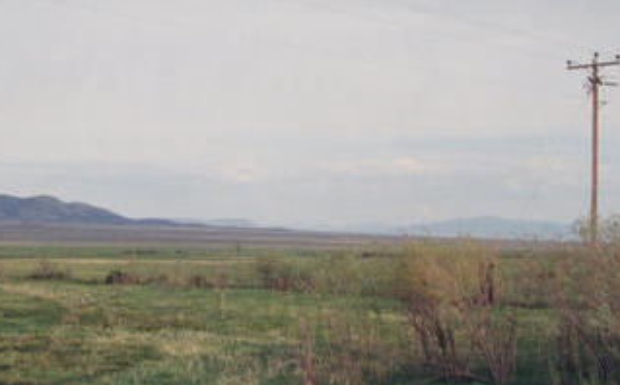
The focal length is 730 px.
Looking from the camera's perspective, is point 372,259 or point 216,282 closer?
point 372,259

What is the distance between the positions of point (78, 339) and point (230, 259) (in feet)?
172

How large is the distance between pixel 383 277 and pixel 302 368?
3027 millimetres

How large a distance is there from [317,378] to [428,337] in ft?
8.62

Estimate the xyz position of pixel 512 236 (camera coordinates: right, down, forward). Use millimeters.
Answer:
(3828, 878, 15131)

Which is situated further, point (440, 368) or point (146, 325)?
point (146, 325)

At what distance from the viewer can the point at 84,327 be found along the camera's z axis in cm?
2277

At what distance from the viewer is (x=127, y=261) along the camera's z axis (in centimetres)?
6544

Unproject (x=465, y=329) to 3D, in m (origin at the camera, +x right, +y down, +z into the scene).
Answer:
(3.03, 2.78, 15.39)

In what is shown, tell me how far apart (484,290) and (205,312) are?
607 inches

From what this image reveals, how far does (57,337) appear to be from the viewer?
2032 centimetres

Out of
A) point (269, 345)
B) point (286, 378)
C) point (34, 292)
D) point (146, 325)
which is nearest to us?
point (286, 378)

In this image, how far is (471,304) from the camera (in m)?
14.9

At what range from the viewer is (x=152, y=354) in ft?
59.0

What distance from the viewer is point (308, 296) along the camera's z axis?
35.4 m

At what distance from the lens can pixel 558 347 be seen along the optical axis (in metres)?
14.5

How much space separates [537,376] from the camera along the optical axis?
14615 mm

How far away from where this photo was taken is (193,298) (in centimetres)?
3421

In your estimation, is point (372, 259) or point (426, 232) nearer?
point (426, 232)

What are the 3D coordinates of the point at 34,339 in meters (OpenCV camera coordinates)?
(-7.88, 4.24, 19.87)

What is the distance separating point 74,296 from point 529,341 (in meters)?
22.1

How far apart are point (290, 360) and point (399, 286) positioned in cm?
306

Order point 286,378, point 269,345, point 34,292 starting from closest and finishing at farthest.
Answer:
point 286,378 < point 269,345 < point 34,292
